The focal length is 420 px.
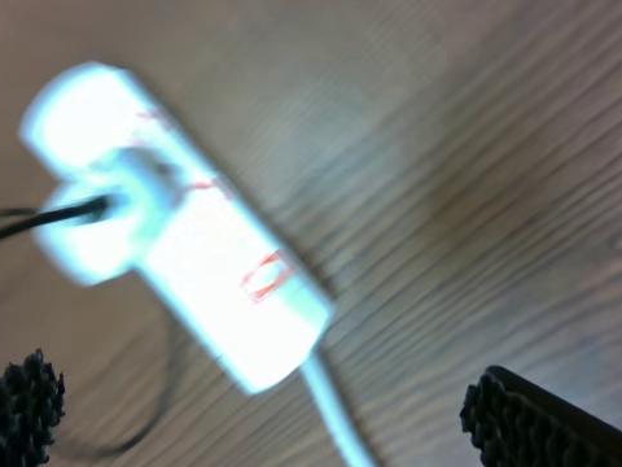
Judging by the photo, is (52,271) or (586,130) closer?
(586,130)

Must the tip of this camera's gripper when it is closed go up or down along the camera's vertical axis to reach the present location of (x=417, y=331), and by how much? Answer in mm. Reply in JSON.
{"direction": "down", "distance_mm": 20}

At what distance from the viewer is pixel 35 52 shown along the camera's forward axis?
25.6cm

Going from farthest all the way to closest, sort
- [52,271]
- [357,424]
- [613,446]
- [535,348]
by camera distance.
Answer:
[52,271] → [357,424] → [535,348] → [613,446]

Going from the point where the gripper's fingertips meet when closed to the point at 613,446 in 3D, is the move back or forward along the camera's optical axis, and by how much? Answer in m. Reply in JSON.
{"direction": "back", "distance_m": 0.029}

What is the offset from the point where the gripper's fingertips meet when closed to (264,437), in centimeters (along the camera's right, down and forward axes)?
(-2.1, 9.6, 17.2)

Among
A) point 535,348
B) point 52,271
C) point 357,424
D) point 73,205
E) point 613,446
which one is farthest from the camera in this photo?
point 52,271

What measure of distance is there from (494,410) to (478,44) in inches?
7.30

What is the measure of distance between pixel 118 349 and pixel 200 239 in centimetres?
11.6

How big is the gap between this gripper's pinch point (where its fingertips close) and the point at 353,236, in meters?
0.152

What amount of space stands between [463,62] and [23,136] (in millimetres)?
275

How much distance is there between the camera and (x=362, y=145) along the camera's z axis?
0.232 metres

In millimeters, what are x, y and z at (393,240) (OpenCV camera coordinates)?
(45, 4, 236)

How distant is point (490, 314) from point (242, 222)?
14.2cm

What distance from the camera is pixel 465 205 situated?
8.96 inches

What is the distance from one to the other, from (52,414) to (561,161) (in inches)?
9.23

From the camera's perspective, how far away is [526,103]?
8.51 inches

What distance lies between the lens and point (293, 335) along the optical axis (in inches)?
8.88

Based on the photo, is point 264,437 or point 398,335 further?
point 264,437

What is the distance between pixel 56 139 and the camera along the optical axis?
0.234m

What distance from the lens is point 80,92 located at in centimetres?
22.6

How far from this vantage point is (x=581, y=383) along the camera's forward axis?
0.231 m

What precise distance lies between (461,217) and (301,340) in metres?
0.107

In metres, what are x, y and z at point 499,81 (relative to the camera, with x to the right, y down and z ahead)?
(0.093, -0.076, 0.217)

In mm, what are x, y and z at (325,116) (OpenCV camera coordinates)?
(8, -64, 233)

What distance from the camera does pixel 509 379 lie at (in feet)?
0.293

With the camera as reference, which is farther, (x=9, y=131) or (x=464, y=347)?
(x=9, y=131)
